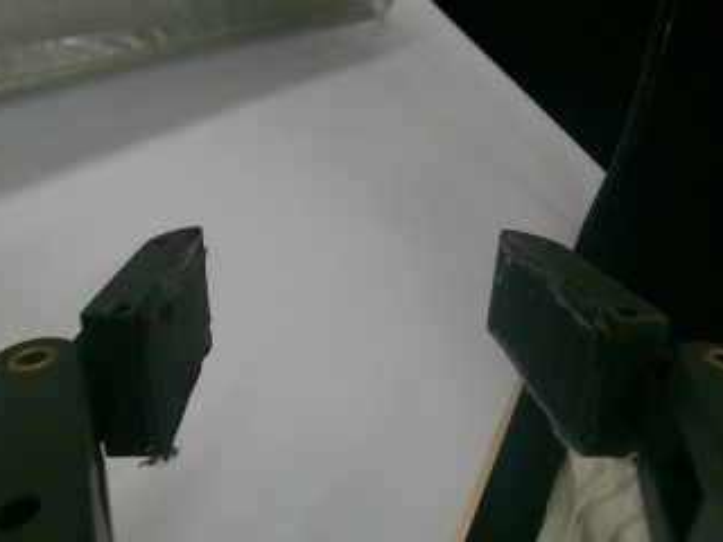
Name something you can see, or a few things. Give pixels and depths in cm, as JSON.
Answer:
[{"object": "white mat", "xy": [328, 204], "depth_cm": 29.1}]

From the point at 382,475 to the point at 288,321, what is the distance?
0.081m

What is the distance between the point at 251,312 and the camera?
221mm

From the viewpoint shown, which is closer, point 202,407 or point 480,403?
point 202,407

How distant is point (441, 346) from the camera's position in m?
0.284

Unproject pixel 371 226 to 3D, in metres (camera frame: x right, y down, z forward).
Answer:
(0.005, -0.027, 0.303)

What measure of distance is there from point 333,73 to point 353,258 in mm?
174

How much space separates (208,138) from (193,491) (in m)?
0.179

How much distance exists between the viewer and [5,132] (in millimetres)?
196

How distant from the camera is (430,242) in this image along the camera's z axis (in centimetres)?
33.0

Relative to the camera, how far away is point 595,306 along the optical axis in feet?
0.259

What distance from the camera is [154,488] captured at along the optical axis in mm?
162

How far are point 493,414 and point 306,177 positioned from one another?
17.3 centimetres

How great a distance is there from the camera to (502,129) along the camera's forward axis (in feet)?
1.640

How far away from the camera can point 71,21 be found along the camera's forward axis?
24.7cm

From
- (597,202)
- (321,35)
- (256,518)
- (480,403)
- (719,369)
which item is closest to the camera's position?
(719,369)

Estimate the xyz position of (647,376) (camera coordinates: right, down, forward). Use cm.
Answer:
(4.2, 1.5, 7.5)

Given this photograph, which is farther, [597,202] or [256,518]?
[597,202]
